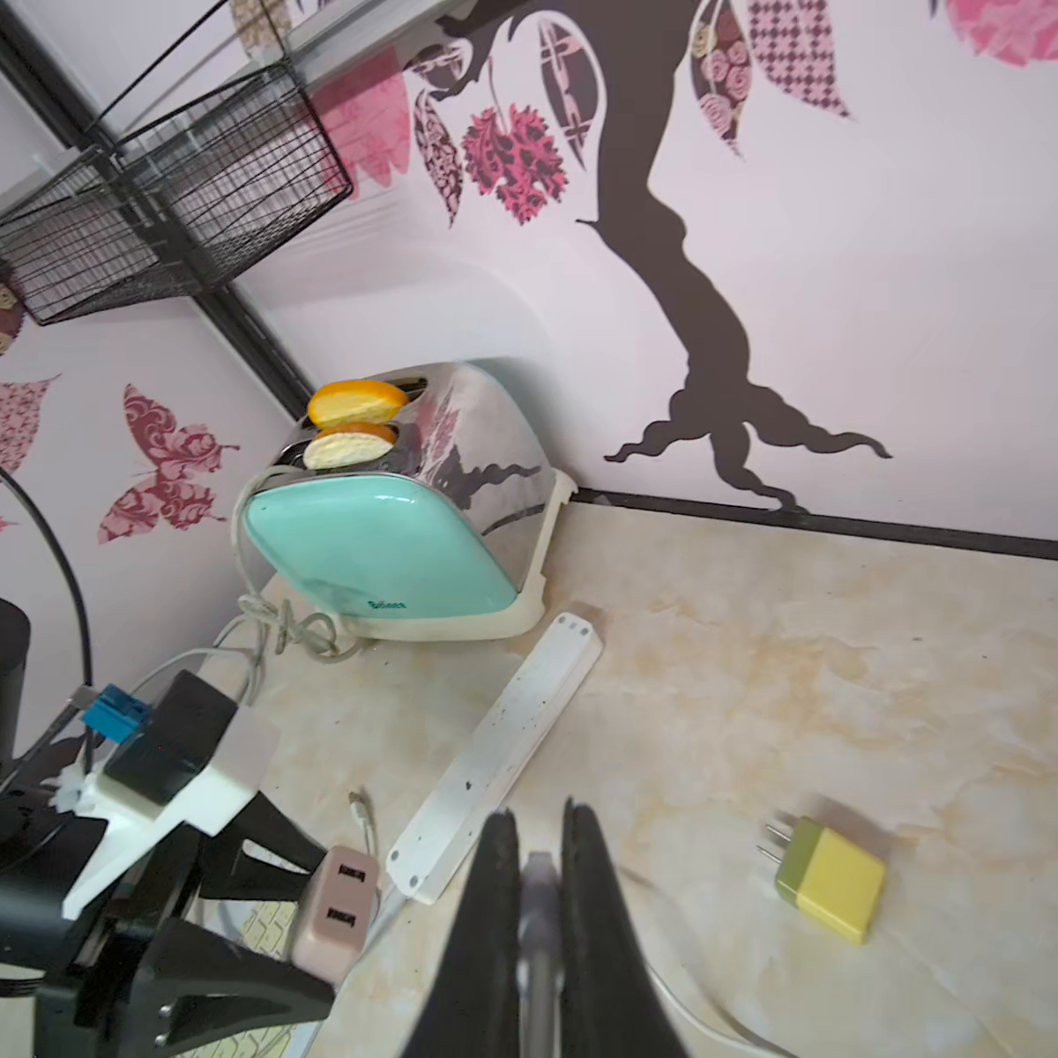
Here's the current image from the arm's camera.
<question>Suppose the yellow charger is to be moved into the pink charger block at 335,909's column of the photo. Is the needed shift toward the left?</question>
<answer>Yes</answer>
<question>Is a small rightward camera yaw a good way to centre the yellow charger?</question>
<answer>Yes</answer>
